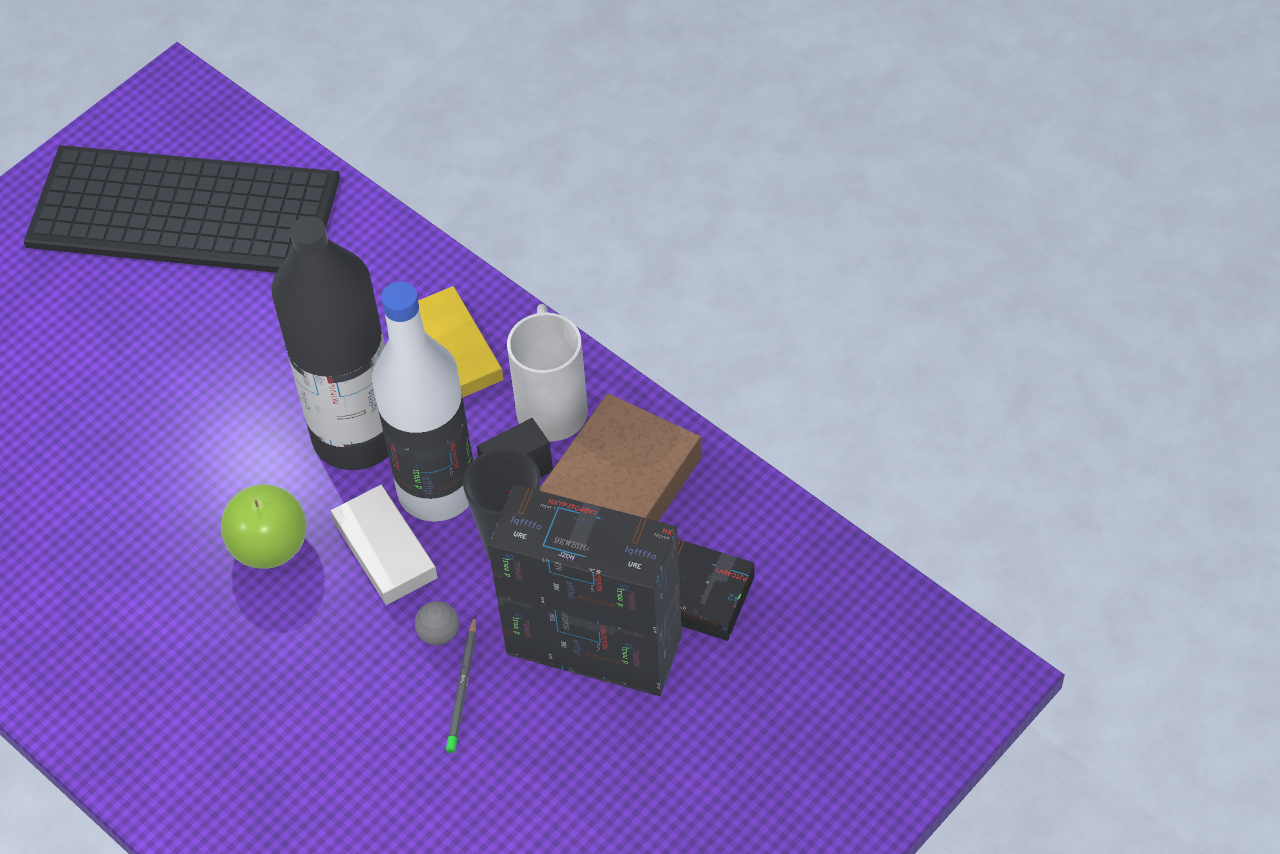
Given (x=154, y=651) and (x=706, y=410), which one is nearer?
(x=154, y=651)

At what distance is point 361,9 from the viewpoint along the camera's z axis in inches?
135.41

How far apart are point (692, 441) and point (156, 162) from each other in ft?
2.190

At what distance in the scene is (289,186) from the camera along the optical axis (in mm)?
2457

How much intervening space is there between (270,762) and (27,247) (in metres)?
0.655

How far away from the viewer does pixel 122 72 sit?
3.388 metres

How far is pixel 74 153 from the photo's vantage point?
2.489 meters

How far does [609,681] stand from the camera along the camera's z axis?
7.009 feet

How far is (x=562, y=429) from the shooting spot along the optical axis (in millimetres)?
2273

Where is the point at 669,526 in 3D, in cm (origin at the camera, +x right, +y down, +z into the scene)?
(2.5, 8.3, 200.2)

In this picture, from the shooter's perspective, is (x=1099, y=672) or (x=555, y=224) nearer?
(x=1099, y=672)

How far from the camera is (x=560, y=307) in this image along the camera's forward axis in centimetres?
312.8

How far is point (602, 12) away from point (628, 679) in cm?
153.5

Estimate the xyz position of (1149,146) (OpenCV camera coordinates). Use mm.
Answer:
(692, -381, 3245)

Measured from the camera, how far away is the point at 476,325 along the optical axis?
7.682 feet

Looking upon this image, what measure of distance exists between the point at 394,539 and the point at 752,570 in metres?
0.332

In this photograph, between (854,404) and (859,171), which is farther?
(859,171)

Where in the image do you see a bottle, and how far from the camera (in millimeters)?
[332, 345], 2109 millimeters

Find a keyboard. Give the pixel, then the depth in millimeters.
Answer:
[176,208], 2442 millimeters
